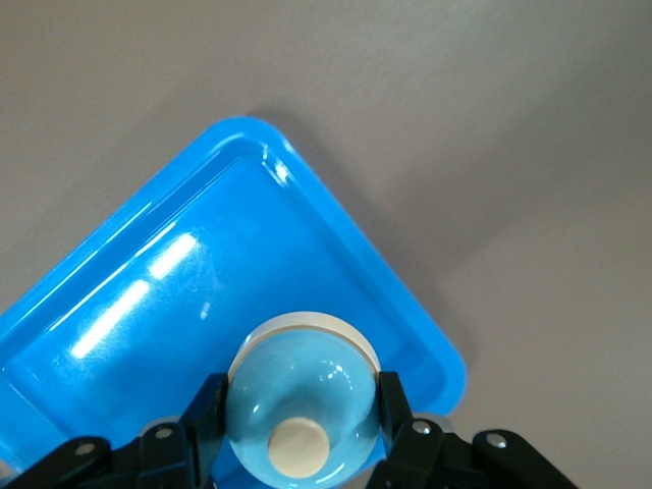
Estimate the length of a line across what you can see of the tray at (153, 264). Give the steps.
Real size ~ 26.0 cm
Edge pixels: (8, 310), (381, 259)
Apparent size = sqrt((381 - 8)**2 + (310 - 259)**2) = 376 px
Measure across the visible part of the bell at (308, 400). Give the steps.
Real size ~ 5.4 cm
Edge pixels: (226, 400), (376, 400)
Apparent size = 376 - 226 = 150 px
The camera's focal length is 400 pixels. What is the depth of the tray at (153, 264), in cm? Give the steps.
Distance from the camera = focal length * real size / apparent size = 400 * 26.0 / 376 = 27.7 cm
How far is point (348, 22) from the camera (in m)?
0.268
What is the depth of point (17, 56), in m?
0.275
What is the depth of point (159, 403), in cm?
32.0
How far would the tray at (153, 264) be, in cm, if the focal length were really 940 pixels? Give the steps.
Distance from the camera = focal length * real size / apparent size = 940 * 26.0 / 376 = 65.0 cm
